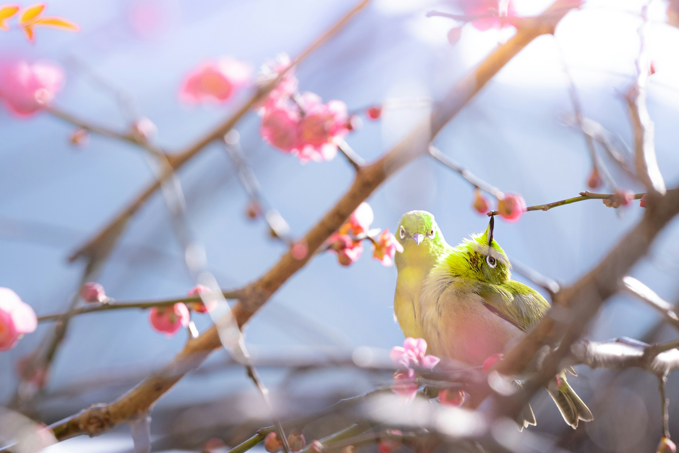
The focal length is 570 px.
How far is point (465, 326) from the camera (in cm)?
29.3
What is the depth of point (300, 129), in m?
0.39
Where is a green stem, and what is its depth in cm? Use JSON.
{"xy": [129, 306], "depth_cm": 28.7}
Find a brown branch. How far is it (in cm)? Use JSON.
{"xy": [644, 121], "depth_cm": 24.2}
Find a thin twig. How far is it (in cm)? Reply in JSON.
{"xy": [572, 200], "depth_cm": 22.4}
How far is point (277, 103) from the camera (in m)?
0.41
